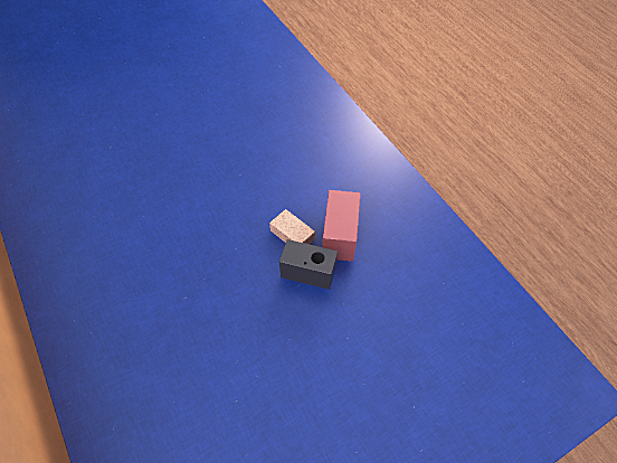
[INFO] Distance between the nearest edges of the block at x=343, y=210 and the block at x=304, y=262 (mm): 12 mm
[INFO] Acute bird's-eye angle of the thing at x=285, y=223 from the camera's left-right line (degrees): 43 deg
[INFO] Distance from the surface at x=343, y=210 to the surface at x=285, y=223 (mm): 116 mm
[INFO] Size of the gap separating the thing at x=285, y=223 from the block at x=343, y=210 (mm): 18 mm
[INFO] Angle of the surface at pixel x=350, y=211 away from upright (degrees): 90 deg
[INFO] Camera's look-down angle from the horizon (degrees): 56 deg
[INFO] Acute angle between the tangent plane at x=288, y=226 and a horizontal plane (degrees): 0 deg
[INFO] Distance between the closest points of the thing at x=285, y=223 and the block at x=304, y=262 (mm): 10 mm
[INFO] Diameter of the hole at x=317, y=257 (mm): 24 mm
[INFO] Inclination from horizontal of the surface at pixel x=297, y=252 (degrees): 0 deg
